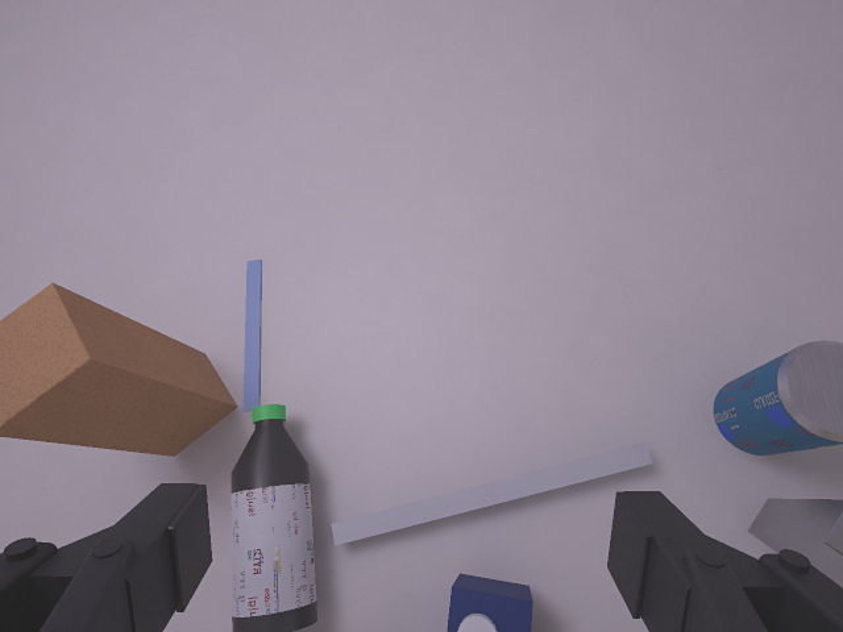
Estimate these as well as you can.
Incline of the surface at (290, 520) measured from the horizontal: 50 degrees
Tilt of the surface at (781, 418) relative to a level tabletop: 90 degrees
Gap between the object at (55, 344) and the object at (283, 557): 0.04 m
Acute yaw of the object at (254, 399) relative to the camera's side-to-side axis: 84 degrees
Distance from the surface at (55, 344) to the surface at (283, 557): 0.23 m
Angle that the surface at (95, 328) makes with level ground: 90 degrees
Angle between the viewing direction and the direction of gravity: 21 degrees
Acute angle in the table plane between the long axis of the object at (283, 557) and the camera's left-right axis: 82 degrees
